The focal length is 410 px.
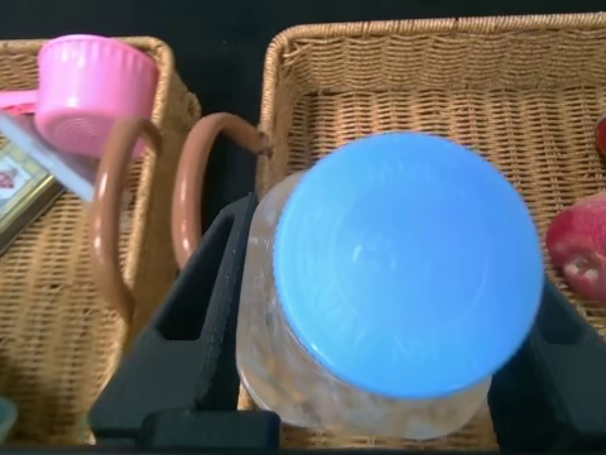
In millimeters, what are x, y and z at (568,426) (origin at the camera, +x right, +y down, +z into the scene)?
(43, 32, 63)

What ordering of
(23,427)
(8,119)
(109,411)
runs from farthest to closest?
(8,119), (23,427), (109,411)

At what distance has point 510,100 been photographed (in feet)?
1.102

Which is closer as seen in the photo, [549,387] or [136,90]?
[549,387]

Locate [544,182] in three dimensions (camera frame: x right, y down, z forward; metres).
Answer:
(0.186, -0.035, 0.306)

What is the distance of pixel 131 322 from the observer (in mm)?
240

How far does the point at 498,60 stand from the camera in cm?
31.4

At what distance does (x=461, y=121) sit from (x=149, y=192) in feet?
0.820

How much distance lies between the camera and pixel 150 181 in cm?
27.6

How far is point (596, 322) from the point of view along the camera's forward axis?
10.46 inches

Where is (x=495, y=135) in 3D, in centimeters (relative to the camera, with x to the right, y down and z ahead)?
(15.8, -7.5, 32.7)

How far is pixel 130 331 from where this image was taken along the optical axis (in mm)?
242

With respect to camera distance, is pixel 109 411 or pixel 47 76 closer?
pixel 109 411

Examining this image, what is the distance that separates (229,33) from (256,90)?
7.4 cm

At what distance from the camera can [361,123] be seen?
0.347m

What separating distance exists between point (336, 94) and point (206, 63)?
12.8 cm

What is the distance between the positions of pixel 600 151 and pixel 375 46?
0.636ft

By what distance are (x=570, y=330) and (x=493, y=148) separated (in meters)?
0.276

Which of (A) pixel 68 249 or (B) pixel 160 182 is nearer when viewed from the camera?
(B) pixel 160 182

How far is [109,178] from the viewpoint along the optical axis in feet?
0.668

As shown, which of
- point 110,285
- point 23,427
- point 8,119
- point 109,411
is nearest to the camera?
point 109,411

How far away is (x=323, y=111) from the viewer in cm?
35.4

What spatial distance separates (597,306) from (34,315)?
0.413m
